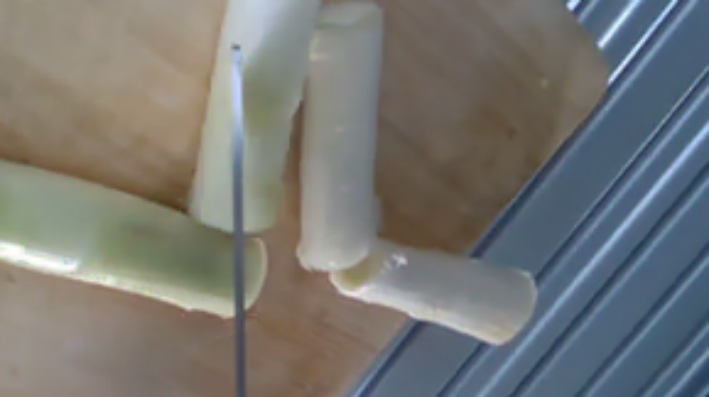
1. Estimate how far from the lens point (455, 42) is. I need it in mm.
approx. 315 millimetres
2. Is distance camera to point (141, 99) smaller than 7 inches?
no
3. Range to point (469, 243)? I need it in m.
approx. 0.365 metres
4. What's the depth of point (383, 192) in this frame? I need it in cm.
approx. 33.1 centimetres
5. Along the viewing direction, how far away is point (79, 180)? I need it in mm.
approx. 264 millimetres
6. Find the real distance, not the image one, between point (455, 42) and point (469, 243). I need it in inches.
approx. 3.1 inches
